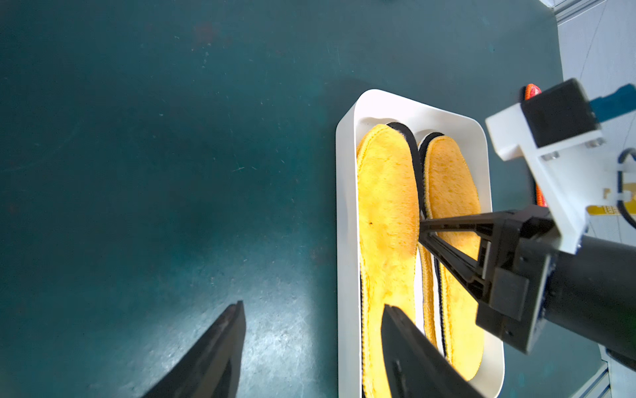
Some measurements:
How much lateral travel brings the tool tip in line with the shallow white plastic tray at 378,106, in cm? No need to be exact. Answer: Right 6cm
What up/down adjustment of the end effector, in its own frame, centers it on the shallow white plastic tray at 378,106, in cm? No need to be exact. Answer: Up 6cm
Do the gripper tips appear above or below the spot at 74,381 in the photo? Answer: Above
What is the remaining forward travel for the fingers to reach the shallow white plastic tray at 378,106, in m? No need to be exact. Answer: Approximately 0.15m
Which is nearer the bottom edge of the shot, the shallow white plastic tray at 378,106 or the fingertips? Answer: The fingertips
